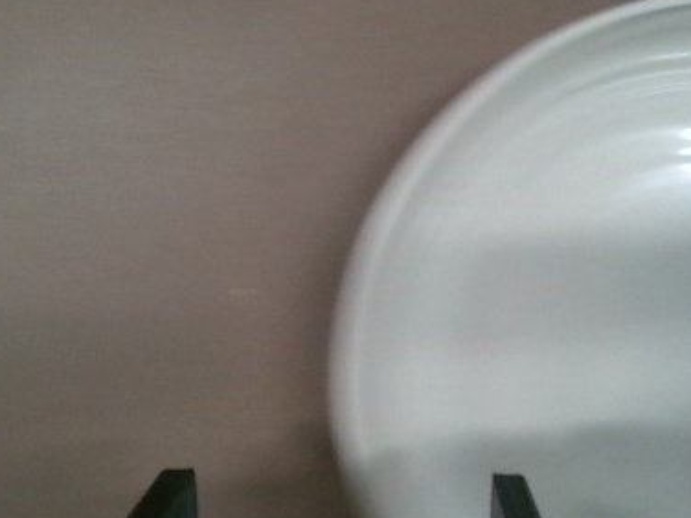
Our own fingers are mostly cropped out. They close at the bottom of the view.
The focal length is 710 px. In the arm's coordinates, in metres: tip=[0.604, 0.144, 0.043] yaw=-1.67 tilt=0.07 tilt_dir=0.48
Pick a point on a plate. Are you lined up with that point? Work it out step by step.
Plate: pixel (690, 225)
Where the gripper would land: (356, 468)
Gap right in the picture ≈ 0.093 m
Gap up in the picture ≈ 0.063 m
Picture right, in the arm's axes = (cos(yaw), sin(yaw)) = (cos(-1.67), sin(-1.67)) = (-0.099, -0.995)
Picture up, in the arm's axes = (-sin(yaw), cos(yaw)) = (0.995, -0.099)
Move = gap right × picture right + gap up × picture up = 0.093 × (-0.099, -0.995) + 0.063 × (0.995, -0.099) = (0.053, -0.099) m
Goal = tip + move = (0.604, 0.144) + (0.053, -0.099) = (0.657, 0.045) m
Length of the move = √(0.053² + (-0.099)²) = 0.112 m
Lined up (within 0.02 m)? 0.112 ≥ 0.02, so no
